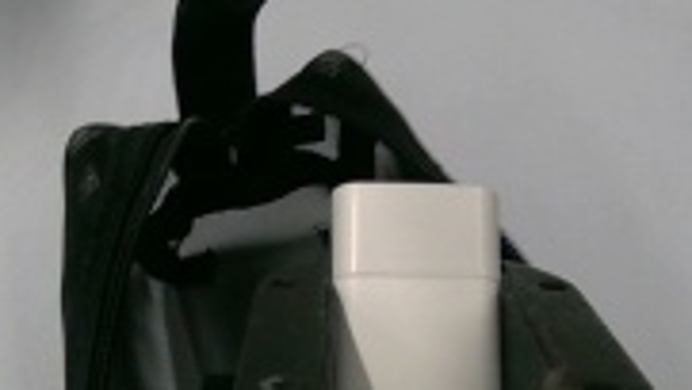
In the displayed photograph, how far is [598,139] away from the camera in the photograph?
24.1cm

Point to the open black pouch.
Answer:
(151, 219)

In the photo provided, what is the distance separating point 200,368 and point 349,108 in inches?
2.87

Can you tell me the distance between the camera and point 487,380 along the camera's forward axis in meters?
0.093

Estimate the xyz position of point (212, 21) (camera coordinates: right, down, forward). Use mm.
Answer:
(-25, -33, 160)

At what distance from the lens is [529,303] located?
91mm

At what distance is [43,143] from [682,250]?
0.589 ft

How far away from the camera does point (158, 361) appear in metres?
0.199

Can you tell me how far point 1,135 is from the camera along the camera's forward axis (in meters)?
0.244

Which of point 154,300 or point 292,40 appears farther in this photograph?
point 292,40

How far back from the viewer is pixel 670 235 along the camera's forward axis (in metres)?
0.222

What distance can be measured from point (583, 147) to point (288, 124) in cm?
9.6

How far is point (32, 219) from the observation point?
225 mm

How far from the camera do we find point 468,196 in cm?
11.1

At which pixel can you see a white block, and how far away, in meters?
(414, 384), 0.092 meters

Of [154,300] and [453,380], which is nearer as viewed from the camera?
[453,380]

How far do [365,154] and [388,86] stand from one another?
2.66 inches

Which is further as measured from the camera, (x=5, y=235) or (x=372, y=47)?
(x=372, y=47)

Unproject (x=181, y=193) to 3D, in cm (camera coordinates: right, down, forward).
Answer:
(-3.7, 0.0, 18.9)
